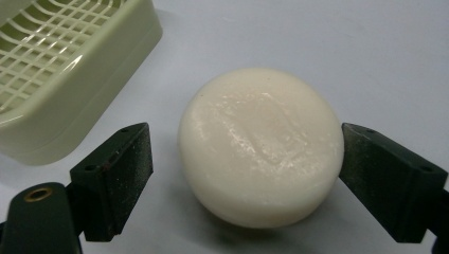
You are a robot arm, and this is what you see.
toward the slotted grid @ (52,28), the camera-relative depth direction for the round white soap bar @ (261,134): farther
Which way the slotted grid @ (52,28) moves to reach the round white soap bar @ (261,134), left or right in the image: right.
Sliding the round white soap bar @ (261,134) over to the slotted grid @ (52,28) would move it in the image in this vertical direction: up.
